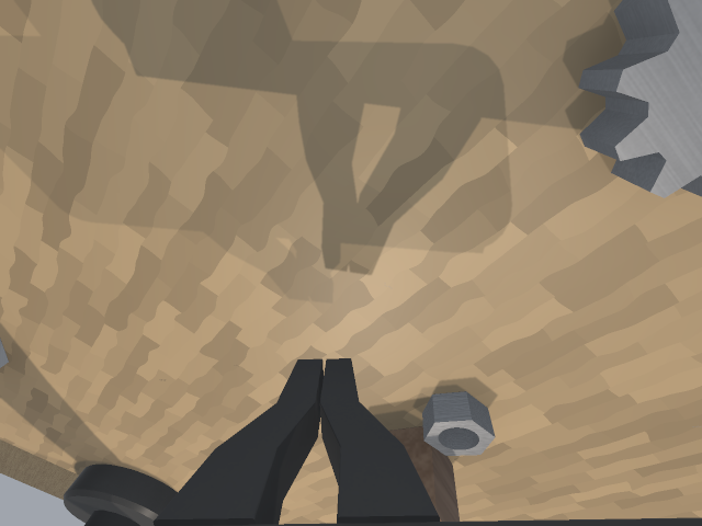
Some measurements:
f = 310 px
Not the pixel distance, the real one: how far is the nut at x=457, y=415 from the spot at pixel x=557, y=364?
Approximately 4.4 cm.
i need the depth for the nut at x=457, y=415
12.8 cm or so.
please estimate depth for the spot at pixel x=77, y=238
Roughly 12.3 cm from the viewpoint.
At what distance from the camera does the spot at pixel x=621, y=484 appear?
15.6 cm, roughly.
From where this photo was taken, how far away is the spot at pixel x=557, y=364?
The spot at pixel x=557, y=364 sits about 12.1 cm away.
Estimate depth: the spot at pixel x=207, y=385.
Approximately 16.2 cm.
